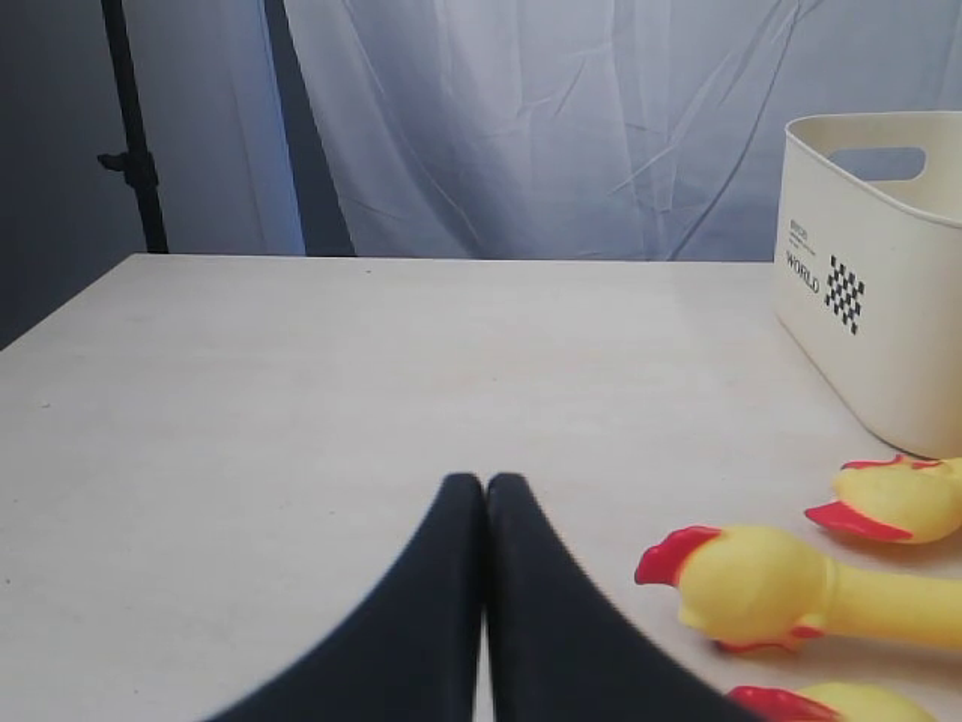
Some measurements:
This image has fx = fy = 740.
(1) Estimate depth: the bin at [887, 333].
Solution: 410 mm
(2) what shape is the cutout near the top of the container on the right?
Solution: rounded elongated slot
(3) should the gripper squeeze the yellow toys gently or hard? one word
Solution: Gently
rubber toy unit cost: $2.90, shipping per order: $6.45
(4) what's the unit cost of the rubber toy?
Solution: $2.90 each
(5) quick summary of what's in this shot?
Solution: A dark gripper points over a pale tabletop with yellow and red rubber chicken toys and a cream bin on the right, and a light sheet hanging behind.
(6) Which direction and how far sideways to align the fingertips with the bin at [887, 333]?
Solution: right 222 mm
